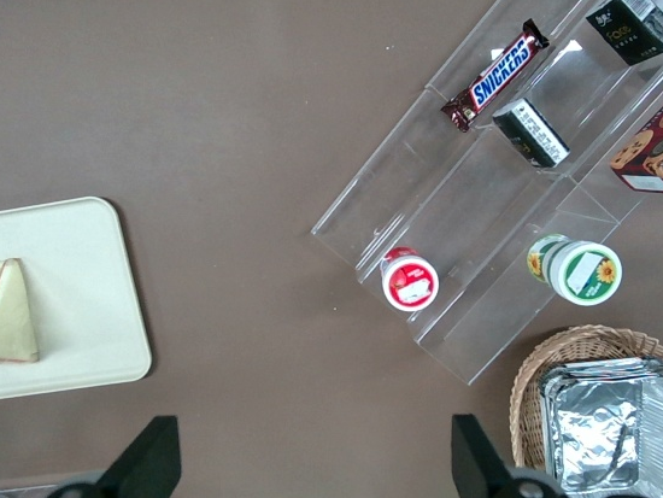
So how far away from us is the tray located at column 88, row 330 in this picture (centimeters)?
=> about 65.9 centimeters
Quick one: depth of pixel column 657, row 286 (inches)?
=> about 24.2 inches
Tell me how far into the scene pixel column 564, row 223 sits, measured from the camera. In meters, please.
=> about 0.570 meters
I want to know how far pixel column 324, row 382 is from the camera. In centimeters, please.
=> about 65.6 centimeters
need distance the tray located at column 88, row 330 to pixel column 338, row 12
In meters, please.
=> about 0.522 meters
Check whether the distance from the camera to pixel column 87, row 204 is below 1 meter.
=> yep
